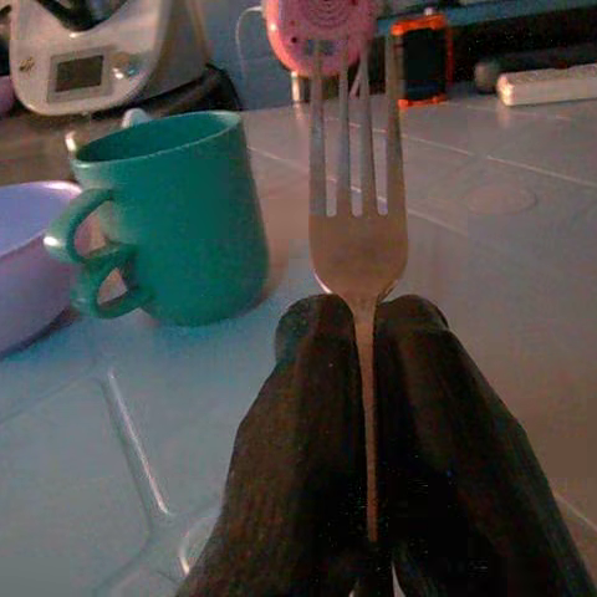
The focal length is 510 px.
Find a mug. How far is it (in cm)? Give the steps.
Location: (164, 219)
Opposite edges: (47, 230), (260, 214)
Span in the image = sqrt((260 - 47)^2 + (230 - 214)^2) = 214 px
Real span ≈ 9.1 cm
Distance = focal length * real span / span in the image = 510 * 9.1 / 214 = 21.7 cm
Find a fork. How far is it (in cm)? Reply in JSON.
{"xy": [360, 251], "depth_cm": 11.5}
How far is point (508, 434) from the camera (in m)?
0.06
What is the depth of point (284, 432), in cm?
6.2
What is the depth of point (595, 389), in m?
0.19
